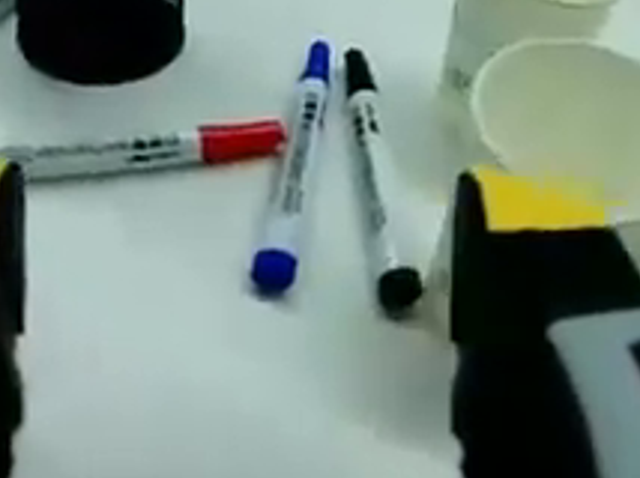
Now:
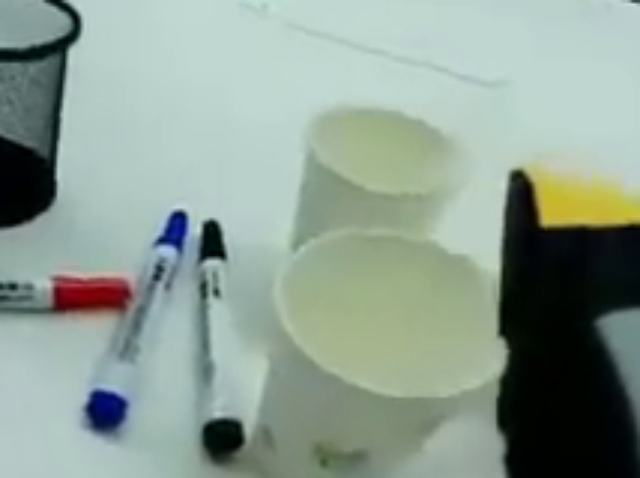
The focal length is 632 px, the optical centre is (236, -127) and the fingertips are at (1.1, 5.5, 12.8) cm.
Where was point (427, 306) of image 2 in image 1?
[627, 118]
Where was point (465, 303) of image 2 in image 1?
out of view
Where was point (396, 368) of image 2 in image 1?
[603, 189]
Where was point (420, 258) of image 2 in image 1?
[610, 67]
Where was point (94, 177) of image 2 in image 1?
[226, 14]
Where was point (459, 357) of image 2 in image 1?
out of view
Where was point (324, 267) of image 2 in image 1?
[517, 78]
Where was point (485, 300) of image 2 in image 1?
out of view
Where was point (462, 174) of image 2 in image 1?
out of view
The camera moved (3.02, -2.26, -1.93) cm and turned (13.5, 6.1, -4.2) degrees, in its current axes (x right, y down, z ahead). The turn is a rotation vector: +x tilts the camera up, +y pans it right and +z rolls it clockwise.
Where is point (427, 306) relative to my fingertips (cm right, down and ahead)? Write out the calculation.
Same point in image 1: (627, 118)
Lens distortion: too large to triangulate
Depth: about 16.6 cm
Right of the camera: about 6.3 cm
Down from the camera: about 14.4 cm
From the fingertips = (right, down, depth) - fingertips = (6.3, 14.4, 16.6) - (1.1, 5.5, 12.8) = (5.2, 8.9, 3.8) cm
Would closing now pinch that exact spot? no
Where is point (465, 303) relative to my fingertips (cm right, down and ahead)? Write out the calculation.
Same point in image 1: out of view, so can't triangulate
Depth: about 15.8 cm
Right of the camera: about 7.3 cm
Down from the camera: about 13.8 cm
From the fingertips = (right, down, depth) - fingertips = (7.3, 13.8, 15.8) - (1.1, 5.5, 12.8) = (6.2, 8.3, 3.0) cm
Would closing now pinch that exact spot? no
